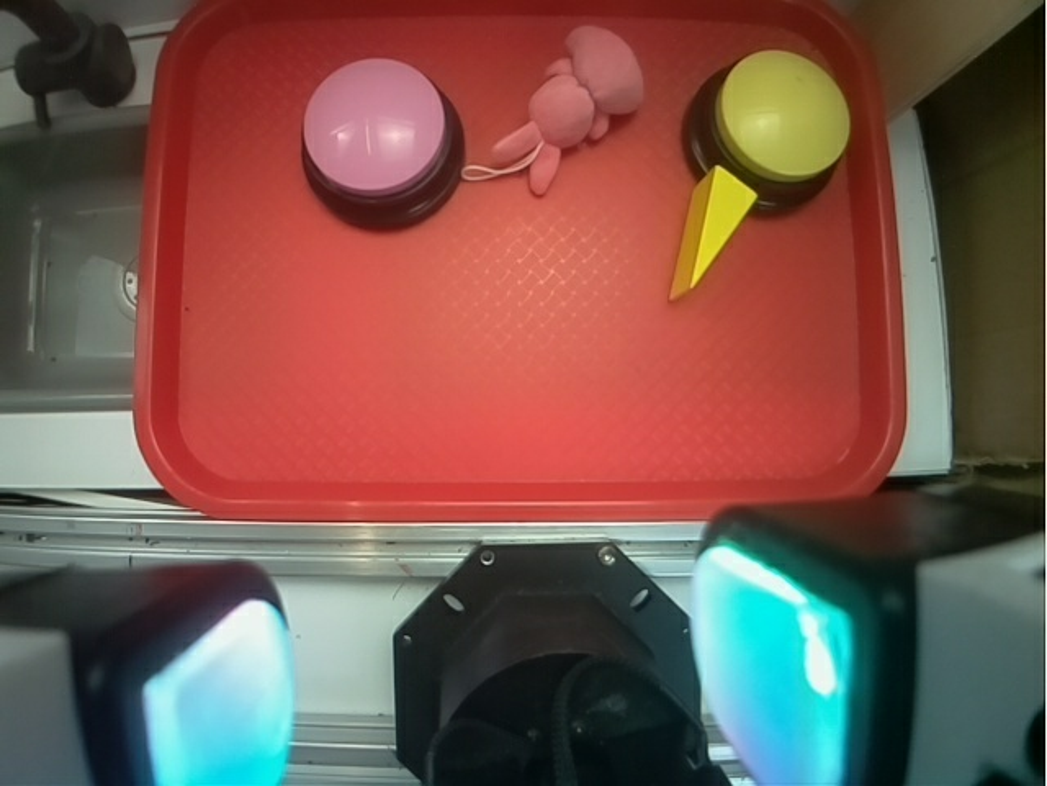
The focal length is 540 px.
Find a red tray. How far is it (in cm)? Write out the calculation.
Position in the image: (493, 426)
Edges: (141, 260), (897, 260)
Size in the image = 897 - 141 = 756 px
Physical size ≈ 41.4 cm
Depth = focal length × physical size / size in the image = 540 × 41.4 / 756 = 29.6 cm
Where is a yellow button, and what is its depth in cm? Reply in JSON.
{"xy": [782, 113], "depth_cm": 26.1}
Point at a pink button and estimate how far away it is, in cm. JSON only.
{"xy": [378, 130], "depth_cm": 26.1}
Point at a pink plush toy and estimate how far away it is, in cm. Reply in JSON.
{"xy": [573, 102], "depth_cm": 26.8}
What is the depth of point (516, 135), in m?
0.275
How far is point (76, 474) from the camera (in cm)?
28.7
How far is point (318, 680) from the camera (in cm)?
28.2
